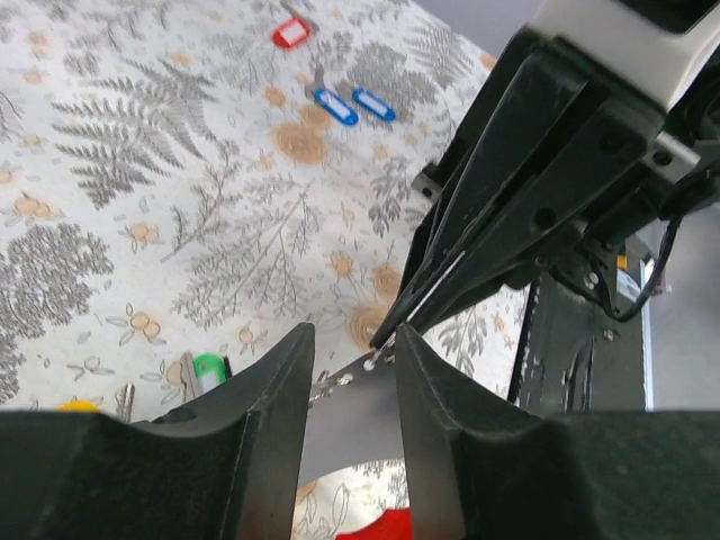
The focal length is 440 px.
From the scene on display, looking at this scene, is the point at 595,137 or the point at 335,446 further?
the point at 335,446

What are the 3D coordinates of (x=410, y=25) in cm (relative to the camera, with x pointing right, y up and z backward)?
(6.0, 31.9, -55.3)

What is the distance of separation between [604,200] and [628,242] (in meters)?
0.36

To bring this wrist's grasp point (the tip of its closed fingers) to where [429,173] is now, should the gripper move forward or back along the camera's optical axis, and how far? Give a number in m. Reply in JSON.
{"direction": "forward", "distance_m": 0.075}

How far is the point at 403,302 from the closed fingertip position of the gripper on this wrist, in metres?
0.03

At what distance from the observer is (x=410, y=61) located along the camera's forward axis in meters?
0.51

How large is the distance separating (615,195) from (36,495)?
0.20 meters

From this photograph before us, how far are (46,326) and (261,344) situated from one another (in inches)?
4.32

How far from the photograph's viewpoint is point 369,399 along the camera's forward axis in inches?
6.91

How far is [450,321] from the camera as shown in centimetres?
32.9

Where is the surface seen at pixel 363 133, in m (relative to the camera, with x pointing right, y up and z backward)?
(0.001, 0.131, -0.403)

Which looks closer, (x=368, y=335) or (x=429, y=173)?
(x=429, y=173)

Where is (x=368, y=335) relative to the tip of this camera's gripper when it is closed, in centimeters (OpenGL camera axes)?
(0.8, -2.2, -14.5)

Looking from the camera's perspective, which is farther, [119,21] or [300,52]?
[300,52]

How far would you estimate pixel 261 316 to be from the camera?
0.27 m

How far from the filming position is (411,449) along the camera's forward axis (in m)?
0.10

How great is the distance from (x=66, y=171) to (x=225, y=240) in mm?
103

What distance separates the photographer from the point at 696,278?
1.662 ft

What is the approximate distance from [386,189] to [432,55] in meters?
0.26

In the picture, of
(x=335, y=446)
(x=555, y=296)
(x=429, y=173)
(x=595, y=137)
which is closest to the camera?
(x=595, y=137)

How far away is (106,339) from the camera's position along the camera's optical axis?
22.9 centimetres

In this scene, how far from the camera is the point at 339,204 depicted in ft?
1.13

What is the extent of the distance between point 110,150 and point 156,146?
29mm

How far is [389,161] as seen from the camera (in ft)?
1.30

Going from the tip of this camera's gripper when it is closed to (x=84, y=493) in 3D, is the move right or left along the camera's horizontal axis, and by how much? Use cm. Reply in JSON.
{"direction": "left", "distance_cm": 1.7}

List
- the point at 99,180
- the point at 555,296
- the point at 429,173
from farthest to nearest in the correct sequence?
1. the point at 555,296
2. the point at 99,180
3. the point at 429,173

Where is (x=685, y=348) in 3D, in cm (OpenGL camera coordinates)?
(31.9, -7.2, -42.8)
